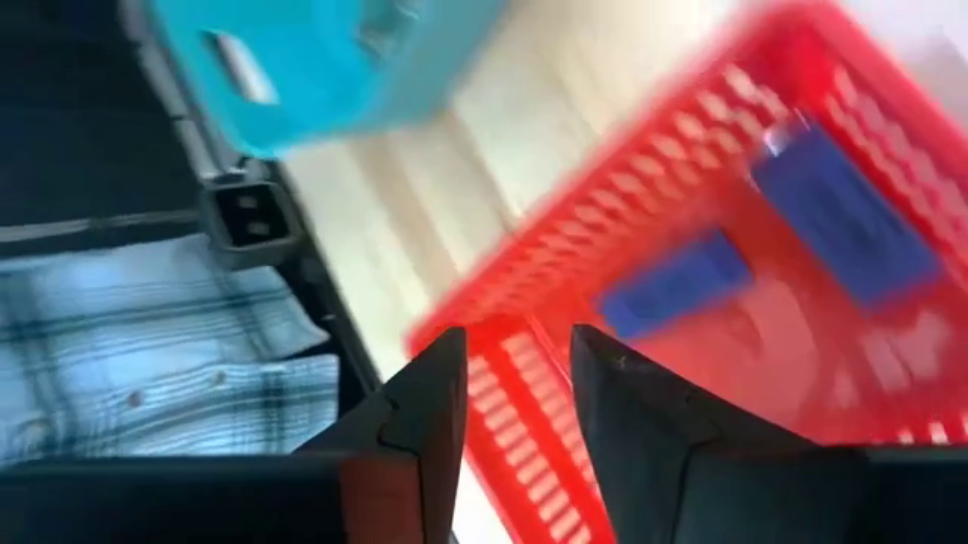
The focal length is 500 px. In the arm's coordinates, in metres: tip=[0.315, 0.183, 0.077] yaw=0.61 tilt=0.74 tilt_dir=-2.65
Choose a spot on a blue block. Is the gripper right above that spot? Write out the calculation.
Blue block: pixel (704, 272)
Spot straight below the gripper: (669, 277)
Gap right in the image ≈ 0.010 m
Gap up in the image ≈ 0.004 m
Image right, in the arm's axes = (cos(yaw), sin(yaw)) = (cos(0.61), sin(0.61)) = (0.820, 0.573)
Image up, in the arm's axes = (-sin(yaw), cos(yaw)) = (-0.573, 0.820)
Move = gap right × image right + gap up × image up = 0.010 × (0.820, 0.573) + 0.004 × (-0.573, 0.820) = (0.006, 0.009) m
New position = tip + move = (0.315, 0.183) + (0.006, 0.009) = (0.321, 0.192) m
Distance to move = √(0.006² + 0.009²) = 0.011 m
Lined up (within 0.02 m)? 0.011 < 0.02, so yes
